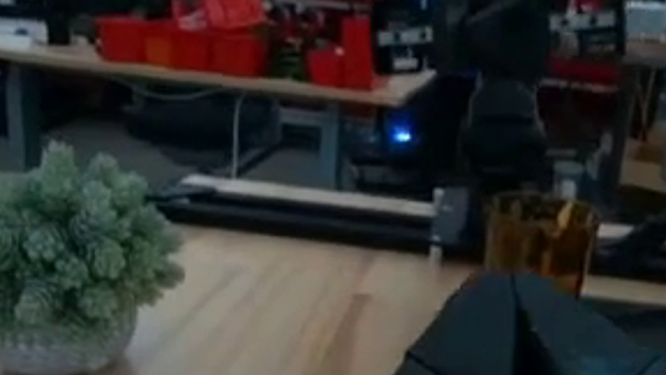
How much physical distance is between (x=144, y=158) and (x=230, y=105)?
2.173 feet

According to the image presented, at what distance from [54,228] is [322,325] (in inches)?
8.80

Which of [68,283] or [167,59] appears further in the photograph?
[167,59]

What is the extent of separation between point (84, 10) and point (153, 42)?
606 mm

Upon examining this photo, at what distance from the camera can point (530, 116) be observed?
725 mm

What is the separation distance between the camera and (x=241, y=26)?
8.064 feet

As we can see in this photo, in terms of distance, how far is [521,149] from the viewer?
72.8 centimetres

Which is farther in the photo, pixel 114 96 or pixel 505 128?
pixel 114 96

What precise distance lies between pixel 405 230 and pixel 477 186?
0.304 feet

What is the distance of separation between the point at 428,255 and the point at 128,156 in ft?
9.979

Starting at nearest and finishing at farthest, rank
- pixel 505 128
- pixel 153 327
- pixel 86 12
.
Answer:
1. pixel 153 327
2. pixel 505 128
3. pixel 86 12

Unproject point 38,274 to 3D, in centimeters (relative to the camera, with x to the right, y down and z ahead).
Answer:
(-16.9, 5.0, 46.8)

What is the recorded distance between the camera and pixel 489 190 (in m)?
0.764

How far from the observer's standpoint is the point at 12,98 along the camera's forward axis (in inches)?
122.93

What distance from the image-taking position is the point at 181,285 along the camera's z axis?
26.61 inches

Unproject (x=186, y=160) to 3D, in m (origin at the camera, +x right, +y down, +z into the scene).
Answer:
(-0.614, -0.116, 3.352)

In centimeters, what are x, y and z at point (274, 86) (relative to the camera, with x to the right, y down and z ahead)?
(-16.8, -30.3, 229.9)

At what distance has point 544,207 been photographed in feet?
1.880

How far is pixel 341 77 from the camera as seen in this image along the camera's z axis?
231.1cm

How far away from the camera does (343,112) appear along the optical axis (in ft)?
8.794

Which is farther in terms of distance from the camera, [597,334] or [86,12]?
[86,12]

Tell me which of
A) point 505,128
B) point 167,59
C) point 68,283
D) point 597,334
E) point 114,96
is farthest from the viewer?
point 114,96

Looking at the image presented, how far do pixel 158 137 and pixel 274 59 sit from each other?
3.639 feet
